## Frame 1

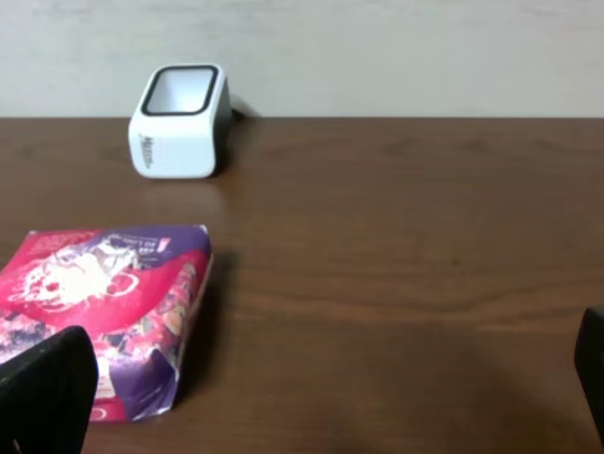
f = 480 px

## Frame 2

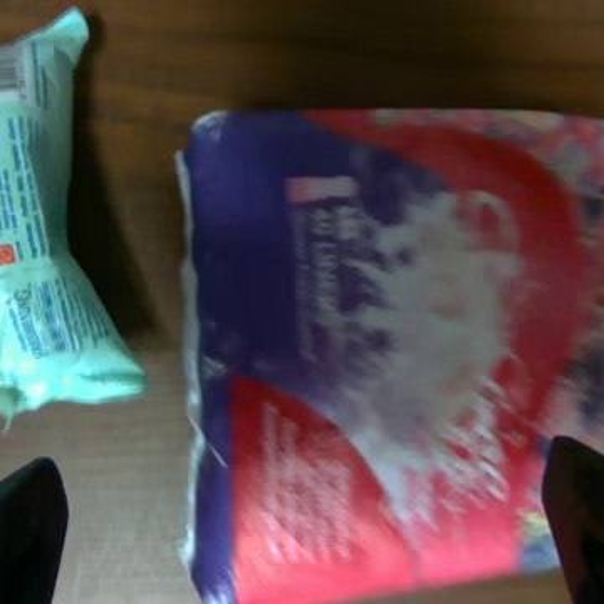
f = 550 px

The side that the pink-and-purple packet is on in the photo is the right.
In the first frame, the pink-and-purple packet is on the left.
